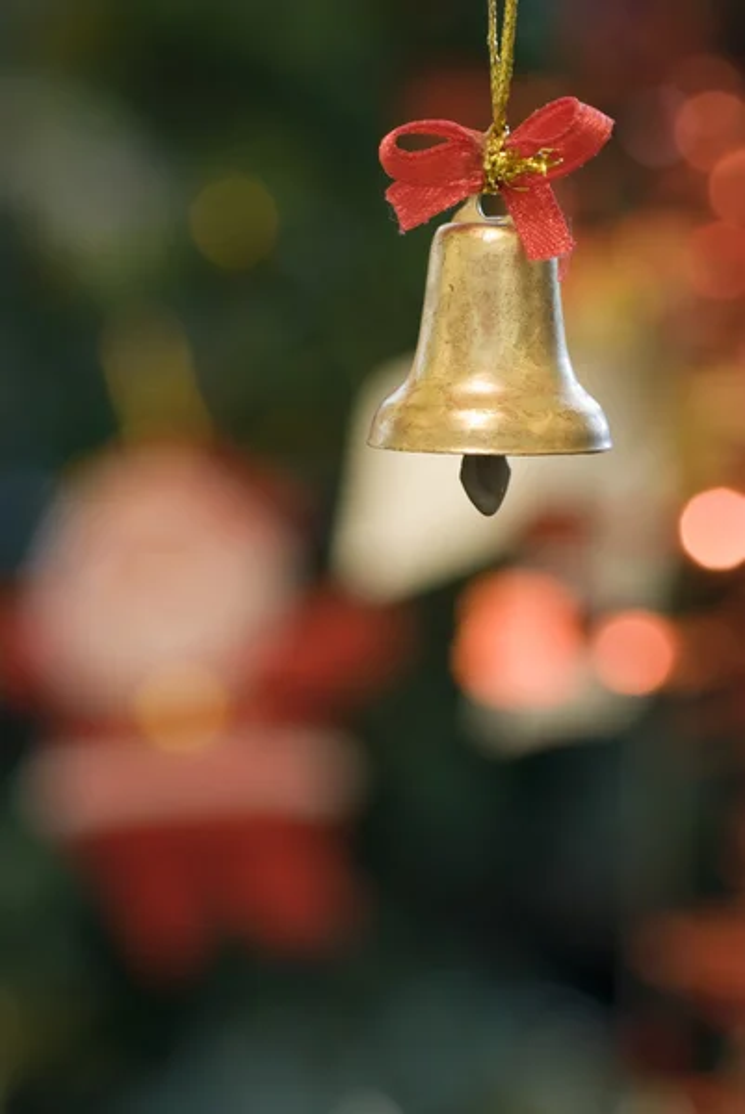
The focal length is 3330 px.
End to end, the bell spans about 4.3 cm.
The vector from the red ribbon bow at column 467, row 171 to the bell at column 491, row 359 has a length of 3.4 cm.
